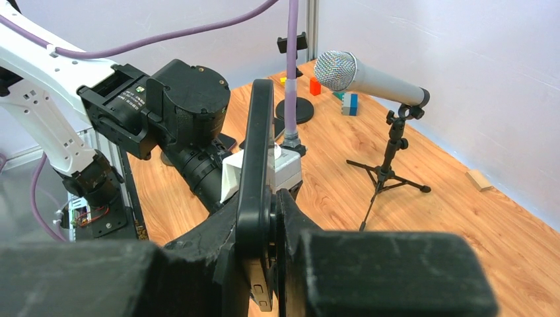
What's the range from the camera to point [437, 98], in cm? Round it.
Close to 68 cm.

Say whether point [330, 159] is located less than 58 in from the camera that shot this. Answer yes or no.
Yes.

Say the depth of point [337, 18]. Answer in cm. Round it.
Looks like 88 cm.

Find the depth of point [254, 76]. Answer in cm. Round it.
Close to 102 cm.

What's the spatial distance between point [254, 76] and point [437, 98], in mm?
Around 595 mm, point to point.

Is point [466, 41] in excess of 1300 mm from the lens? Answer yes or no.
No.

